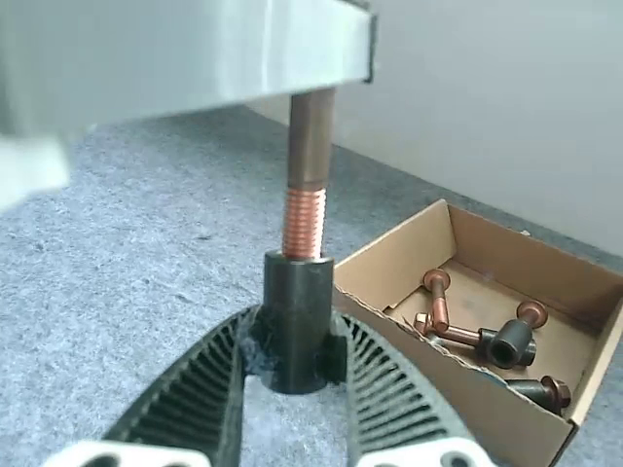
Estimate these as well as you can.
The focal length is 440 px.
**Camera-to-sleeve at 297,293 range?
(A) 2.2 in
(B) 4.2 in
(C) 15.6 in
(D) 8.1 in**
B

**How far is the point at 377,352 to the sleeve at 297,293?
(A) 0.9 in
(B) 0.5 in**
A

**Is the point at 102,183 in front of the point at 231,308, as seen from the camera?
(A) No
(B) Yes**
A

